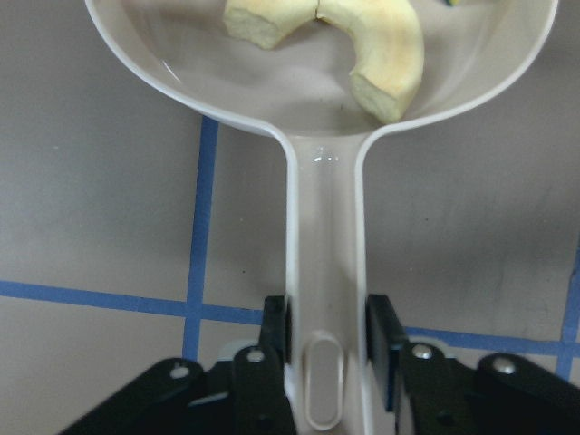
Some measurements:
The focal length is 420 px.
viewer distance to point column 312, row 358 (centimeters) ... 16
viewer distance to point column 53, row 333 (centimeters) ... 26
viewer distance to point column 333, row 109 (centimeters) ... 23
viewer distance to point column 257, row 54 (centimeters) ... 23
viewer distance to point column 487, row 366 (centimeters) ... 10
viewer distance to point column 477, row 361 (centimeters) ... 27
